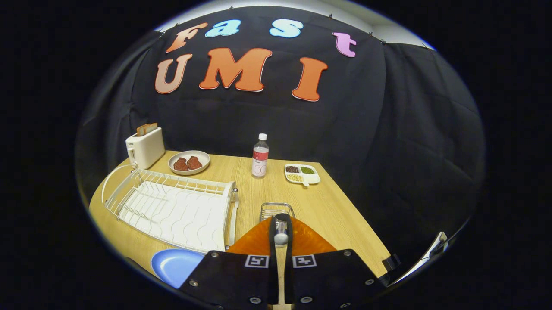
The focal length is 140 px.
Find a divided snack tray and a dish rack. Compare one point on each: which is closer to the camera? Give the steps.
Divided snack tray: at (311, 178), depth ~ 57.4 cm
Dish rack: at (171, 206), depth ~ 29.8 cm
Comparison: 29.8 < 57.4
Closer to the camera: dish rack
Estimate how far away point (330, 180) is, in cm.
63.2
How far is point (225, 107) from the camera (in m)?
0.634
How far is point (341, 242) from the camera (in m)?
0.280
